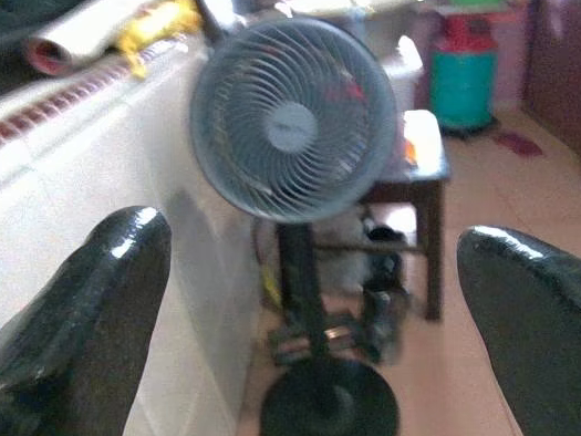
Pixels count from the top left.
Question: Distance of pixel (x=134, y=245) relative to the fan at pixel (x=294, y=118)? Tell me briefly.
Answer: Somewhere around 484 mm.

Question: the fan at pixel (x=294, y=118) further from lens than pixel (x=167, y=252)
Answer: Yes

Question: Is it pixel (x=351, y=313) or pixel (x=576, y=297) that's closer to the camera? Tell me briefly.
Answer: That's pixel (x=576, y=297).

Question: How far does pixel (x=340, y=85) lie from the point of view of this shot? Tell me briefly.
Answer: It's roughly 538 mm from the lens.

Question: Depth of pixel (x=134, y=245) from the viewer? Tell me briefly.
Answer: Maybe 81 mm.

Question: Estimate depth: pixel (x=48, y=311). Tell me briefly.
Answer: Roughly 63 mm from the viewpoint.

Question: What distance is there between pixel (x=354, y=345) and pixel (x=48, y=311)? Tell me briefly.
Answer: ~1064 mm

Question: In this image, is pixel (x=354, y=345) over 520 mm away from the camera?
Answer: Yes

